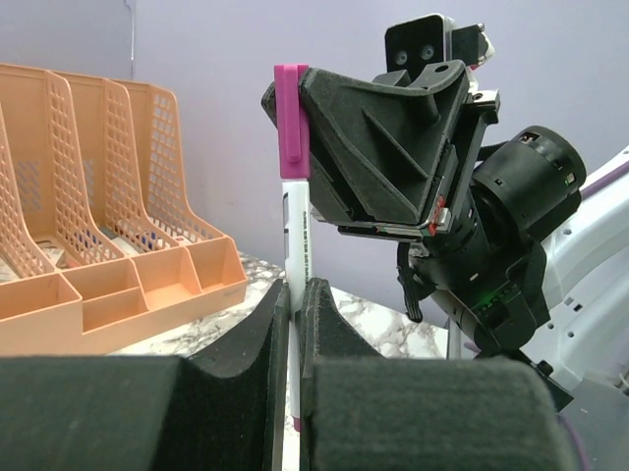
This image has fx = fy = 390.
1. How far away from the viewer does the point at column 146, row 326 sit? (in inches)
Looks like 19.0 inches.
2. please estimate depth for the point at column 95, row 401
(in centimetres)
Estimated at 3.2 centimetres.
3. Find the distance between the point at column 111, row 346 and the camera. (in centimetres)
45.5 centimetres, roughly.
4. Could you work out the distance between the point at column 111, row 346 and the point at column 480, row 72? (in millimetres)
Somewhere around 632 millimetres.
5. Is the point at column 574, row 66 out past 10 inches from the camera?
yes
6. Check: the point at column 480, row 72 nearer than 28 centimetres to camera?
no
